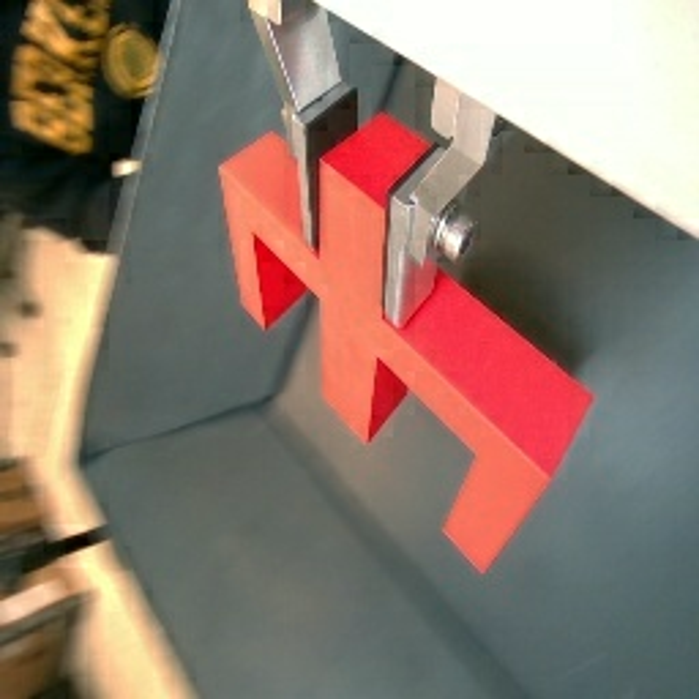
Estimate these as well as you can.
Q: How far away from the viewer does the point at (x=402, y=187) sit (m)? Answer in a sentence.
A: The distance from the camera to the point at (x=402, y=187) comes out to 0.113m.
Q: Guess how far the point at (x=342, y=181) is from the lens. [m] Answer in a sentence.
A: Along the camera's viewing axis, the point at (x=342, y=181) is 0.131m out.
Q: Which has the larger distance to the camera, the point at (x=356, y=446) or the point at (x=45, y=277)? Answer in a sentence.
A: Of the pair the point at (x=356, y=446) and the point at (x=45, y=277), the one farther out is the point at (x=45, y=277).
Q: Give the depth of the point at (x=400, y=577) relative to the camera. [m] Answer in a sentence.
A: Looking through the camera, the point at (x=400, y=577) is about 0.436m away.
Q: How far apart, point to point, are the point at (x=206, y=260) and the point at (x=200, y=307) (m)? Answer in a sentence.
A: A string stretched from the point at (x=206, y=260) to the point at (x=200, y=307) would measure 0.041m.
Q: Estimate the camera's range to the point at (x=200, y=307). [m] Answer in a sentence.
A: Looking through the camera, the point at (x=200, y=307) is about 0.482m away.
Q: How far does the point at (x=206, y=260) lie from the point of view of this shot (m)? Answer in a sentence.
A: The point at (x=206, y=260) has a depth from the camera of 0.468m.
